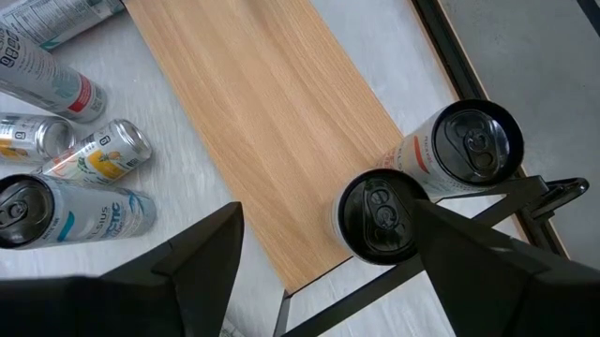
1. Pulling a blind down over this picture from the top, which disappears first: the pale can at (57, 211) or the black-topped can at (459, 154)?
The black-topped can.
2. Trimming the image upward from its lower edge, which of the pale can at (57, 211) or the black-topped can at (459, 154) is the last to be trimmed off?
The black-topped can.
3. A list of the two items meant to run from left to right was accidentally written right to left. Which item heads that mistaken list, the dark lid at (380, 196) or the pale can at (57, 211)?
The dark lid.
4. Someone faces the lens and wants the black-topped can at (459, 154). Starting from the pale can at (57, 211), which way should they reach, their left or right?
Left.
